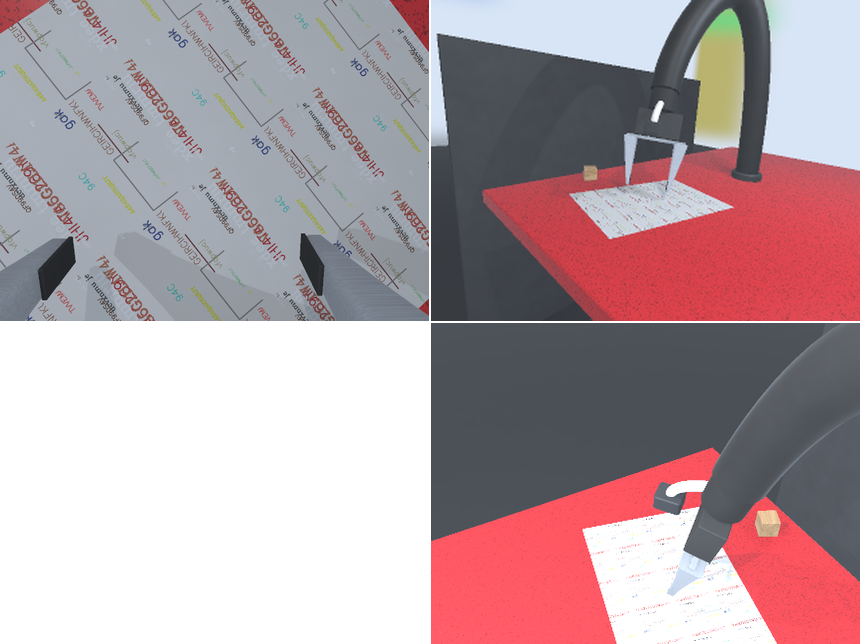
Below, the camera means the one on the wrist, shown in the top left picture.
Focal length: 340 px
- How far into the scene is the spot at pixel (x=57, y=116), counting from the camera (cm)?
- Depth: 14.3 cm.
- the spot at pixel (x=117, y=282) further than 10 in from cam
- no
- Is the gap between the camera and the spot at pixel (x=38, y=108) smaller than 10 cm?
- no
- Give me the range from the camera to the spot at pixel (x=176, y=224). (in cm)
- The camera is 14.5 cm from the spot at pixel (x=176, y=224).
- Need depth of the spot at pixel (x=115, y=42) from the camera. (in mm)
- Approximately 147 mm.
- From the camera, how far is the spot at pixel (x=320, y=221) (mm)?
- Depth: 151 mm.
